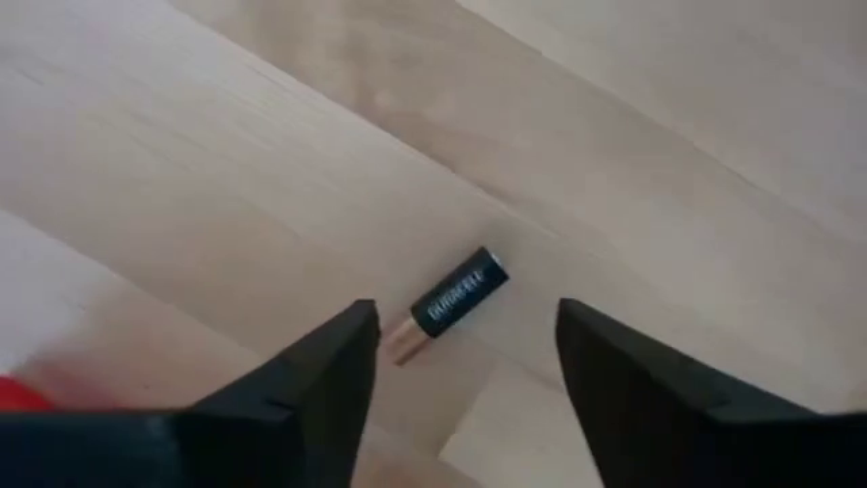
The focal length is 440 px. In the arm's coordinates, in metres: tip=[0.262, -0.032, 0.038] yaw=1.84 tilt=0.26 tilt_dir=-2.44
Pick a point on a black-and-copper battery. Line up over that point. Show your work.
Black-and-copper battery: pixel (477, 277)
Where the gripper would land: (476, 285)
Error right in the image ≈ 0.000 m
Error up in the image ≈ 0.003 m
Image right, in the arm's axes = (cos(yaw), sin(yaw)) = (cos(1.84), sin(1.84)) = (-0.266, 0.964)
Image up, in the arm's axes = (-sin(yaw), cos(yaw)) = (-0.964, -0.266)
Move = error right × image right + error up × image up = 0.000 × (-0.266, 0.964) + 0.003 × (-0.964, -0.266) = (-0.003, -0.001) m
Goal = tip + move = (0.262, -0.032) + (-0.003, -0.001) = (0.259, -0.033) m
Distance to move = √((-0.003)² + (-0.001)²) = 0.003 m
Lined up already (within 0.02 m)? 0.003 < 0.02, so yes
